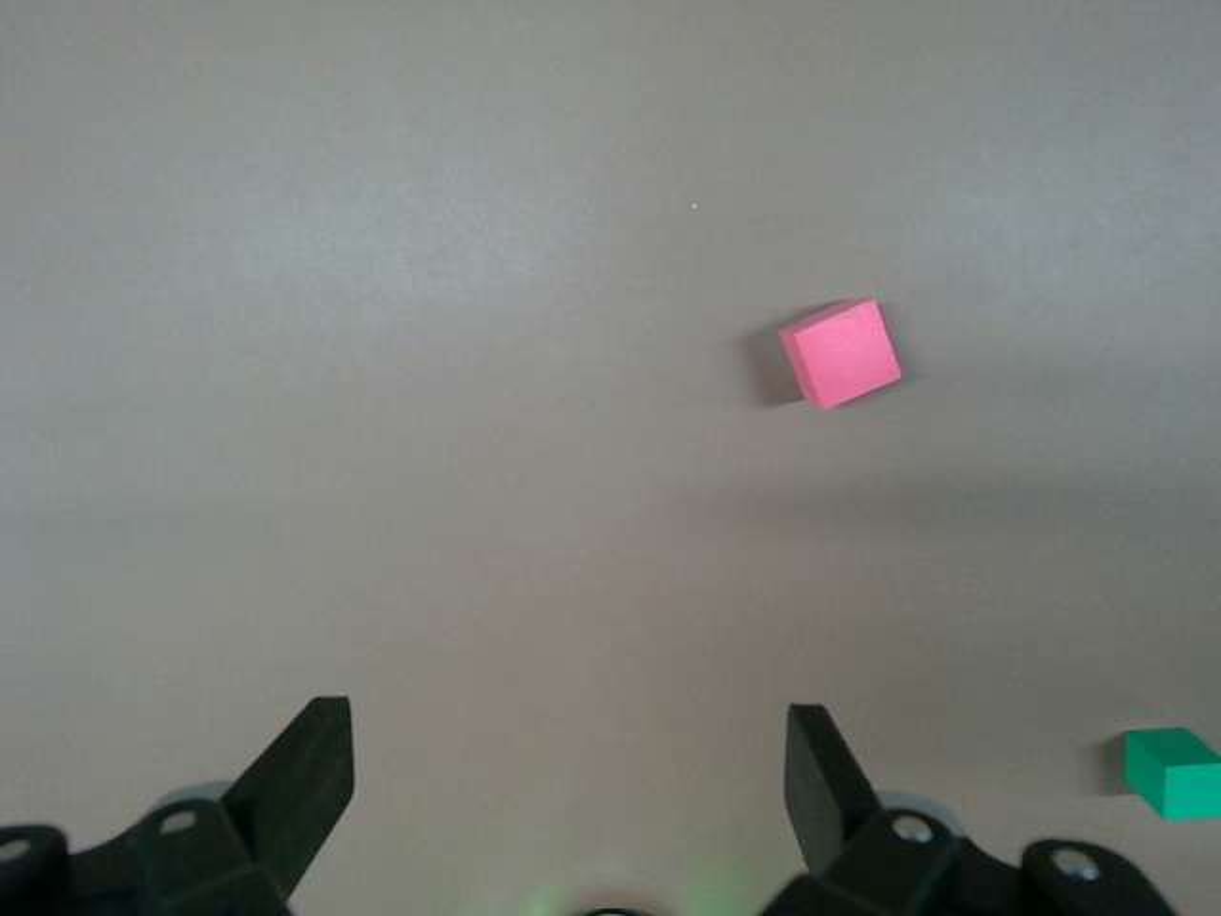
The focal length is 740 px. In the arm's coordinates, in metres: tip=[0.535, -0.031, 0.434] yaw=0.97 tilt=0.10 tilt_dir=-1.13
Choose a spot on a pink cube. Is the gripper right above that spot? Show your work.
Pink cube: pixel (844, 352)
Going straight down, the gripper lands at: (632, 446)
Offset right in the picture ≈ 0.151 m
Offset up in the picture ≈ 0.073 m
Picture right, in the arm's axes = (cos(yaw), sin(yaw)) = (cos(0.97), sin(0.97)) = (0.565, 0.825)
Picture up, in the arm's axes = (-sin(yaw), cos(yaw)) = (-0.825, 0.565)
Move = offset right * picture right + offset up * picture up = 0.151 * (0.565, 0.825) + 0.073 * (-0.825, 0.565) = (0.025, 0.166) m
Goal = tip + move = (0.535, -0.031) + (0.025, 0.166) = (0.560, 0.135) m
Distance to move = sqrt(0.025^2 + 0.166^2) = 0.168 m
Lined up (within 0.02 m)? 0.168 >= 0.02, so no
